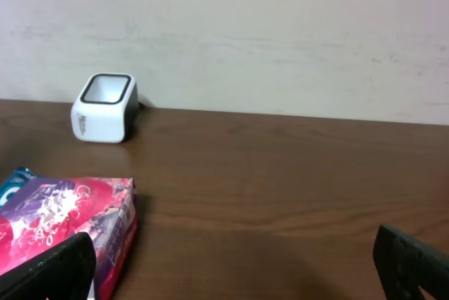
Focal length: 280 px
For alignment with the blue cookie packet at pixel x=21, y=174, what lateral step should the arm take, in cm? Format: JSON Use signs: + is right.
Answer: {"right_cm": -25.4}
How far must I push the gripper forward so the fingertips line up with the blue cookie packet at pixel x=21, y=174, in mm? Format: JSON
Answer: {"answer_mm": 223}
